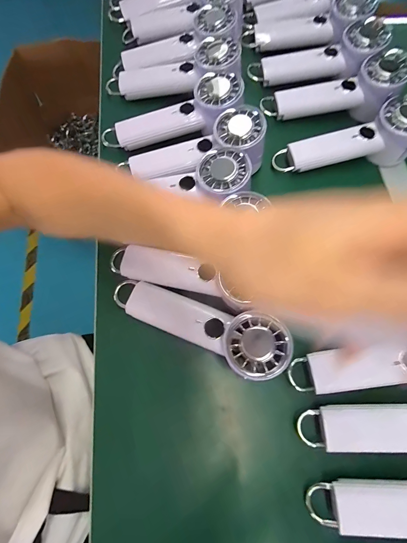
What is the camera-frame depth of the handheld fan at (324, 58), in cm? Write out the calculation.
Edge pixels: (252, 80), (391, 27)
Physical size parallel to the image plane ≈ 22.3 cm
Apparent size = √((391 - 252)² + (80 - 27)²) = 149 px
Focal length ≈ 280 px
Distance = focal length × physical size / apparent size = 280 × 22.3 / 149 = 41.9 cm
